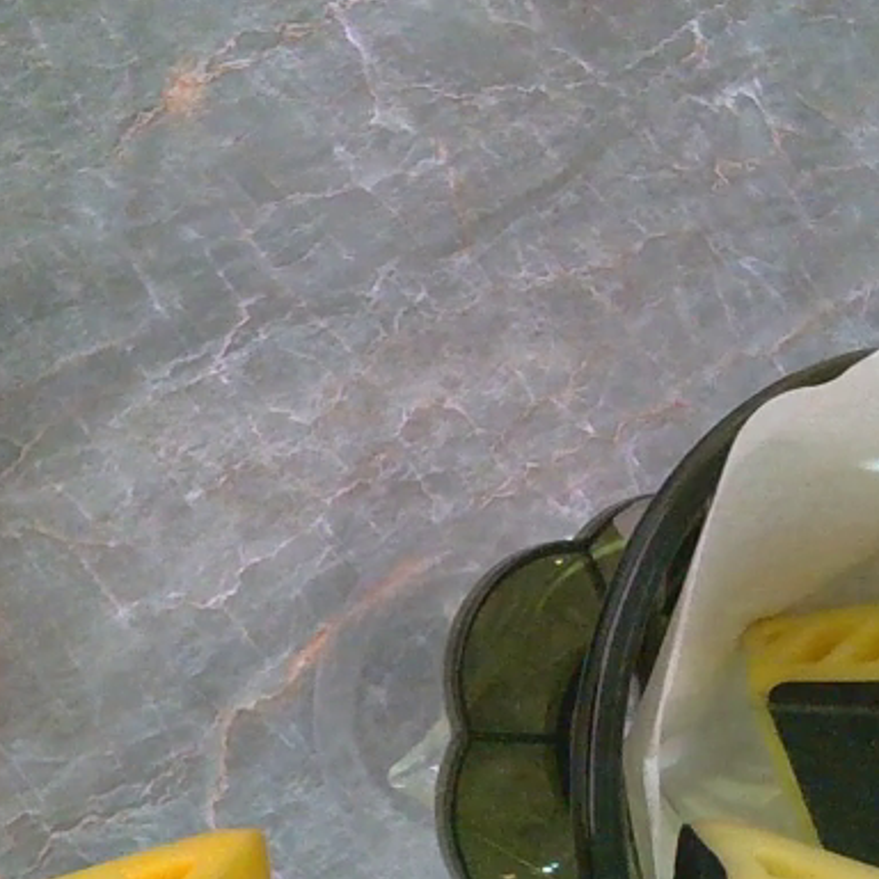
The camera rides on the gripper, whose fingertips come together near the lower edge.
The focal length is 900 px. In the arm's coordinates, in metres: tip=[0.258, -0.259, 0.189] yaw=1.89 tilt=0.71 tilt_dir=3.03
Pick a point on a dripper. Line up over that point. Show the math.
Dripper: at (616, 674)
Spot straight below the gripper: (273, 765)
Gap right in the image ≈ 0.013 m
Gap up in the image ≈ 0.020 m
Image right, in the arm's axes = (cos(yaw), sin(yaw)) = (cos(1.89), sin(1.89)) = (-0.314, 0.949)
Image up, in the arm's axes = (-sin(yaw), cos(yaw)) = (-0.949, -0.314)
Move = gap right · image right + gap up · image up = 0.013 · (-0.314, 0.949) + 0.020 · (-0.949, -0.314) = (-0.023, 0.006) m
Goal = tip + move = (0.258, -0.259) + (-0.023, 0.006) = (0.235, -0.253) m
Length of the move = √((-0.023)² + 0.006²) = 0.024 m
Lined up already (within 0.02 m)? 0.024 ≥ 0.02, so no
